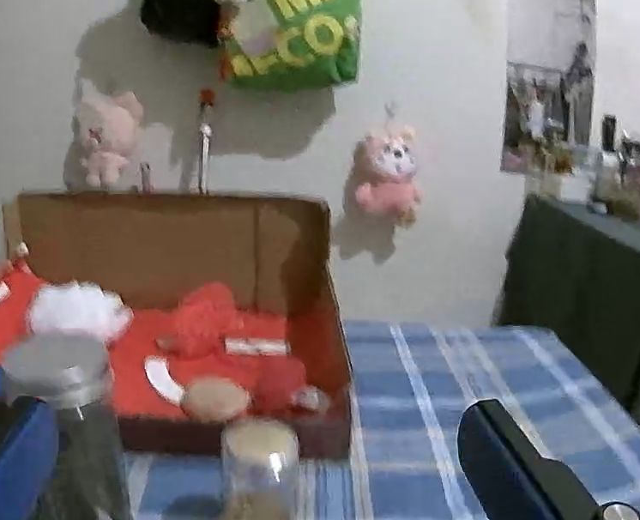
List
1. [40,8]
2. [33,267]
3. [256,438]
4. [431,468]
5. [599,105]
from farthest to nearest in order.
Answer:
[599,105], [40,8], [33,267], [431,468], [256,438]

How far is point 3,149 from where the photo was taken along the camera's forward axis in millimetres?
1357

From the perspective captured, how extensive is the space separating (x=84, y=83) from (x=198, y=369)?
3.823 feet

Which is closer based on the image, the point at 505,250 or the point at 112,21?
the point at 112,21

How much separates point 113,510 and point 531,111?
1.464 metres

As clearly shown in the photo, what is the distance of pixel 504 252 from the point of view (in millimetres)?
1513

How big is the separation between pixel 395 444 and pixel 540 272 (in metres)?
1.072

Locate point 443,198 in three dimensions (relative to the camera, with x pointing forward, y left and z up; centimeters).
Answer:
(145.9, -34.9, 17.1)

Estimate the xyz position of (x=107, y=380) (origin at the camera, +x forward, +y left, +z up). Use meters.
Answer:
(0.240, 0.103, -0.060)

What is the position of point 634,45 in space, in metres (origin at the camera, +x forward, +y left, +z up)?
(1.341, -1.000, 0.651)

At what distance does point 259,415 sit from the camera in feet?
1.335

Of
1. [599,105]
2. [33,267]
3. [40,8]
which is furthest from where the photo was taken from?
[599,105]

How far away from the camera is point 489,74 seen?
4.466 ft

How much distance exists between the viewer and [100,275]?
22.64 inches

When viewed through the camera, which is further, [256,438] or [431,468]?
[431,468]

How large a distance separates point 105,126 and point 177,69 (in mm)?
250

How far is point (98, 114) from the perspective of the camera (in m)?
1.286

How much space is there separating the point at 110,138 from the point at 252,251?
0.884 meters

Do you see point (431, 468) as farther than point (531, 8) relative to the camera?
No

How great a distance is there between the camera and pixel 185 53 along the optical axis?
1313 millimetres

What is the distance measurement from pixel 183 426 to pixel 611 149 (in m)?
1.517

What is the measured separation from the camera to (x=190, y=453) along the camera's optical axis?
35.1 cm

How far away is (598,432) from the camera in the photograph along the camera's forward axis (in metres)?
0.388
